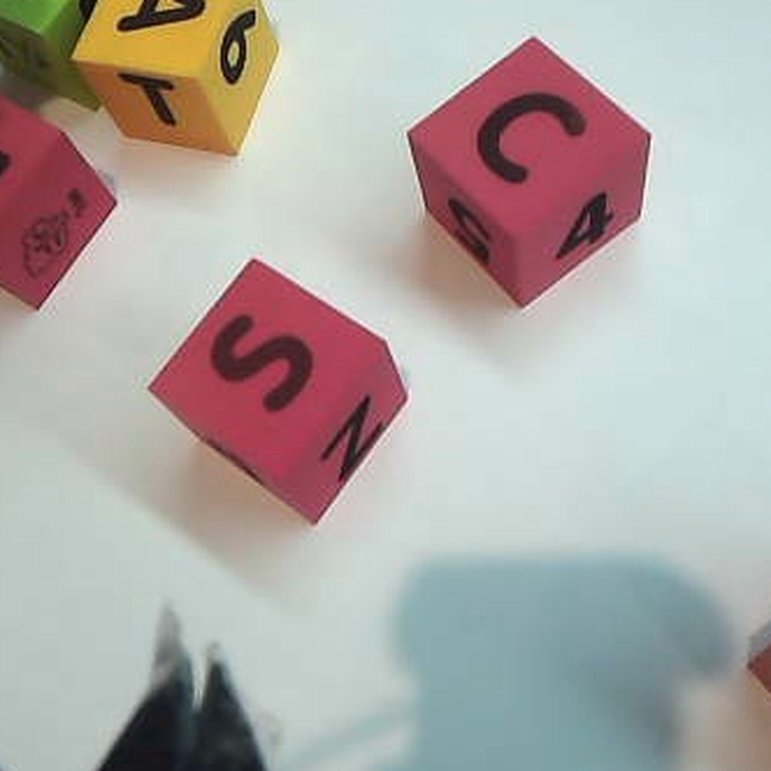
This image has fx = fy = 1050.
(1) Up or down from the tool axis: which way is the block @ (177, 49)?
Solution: Down.
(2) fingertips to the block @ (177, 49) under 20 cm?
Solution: Nope.
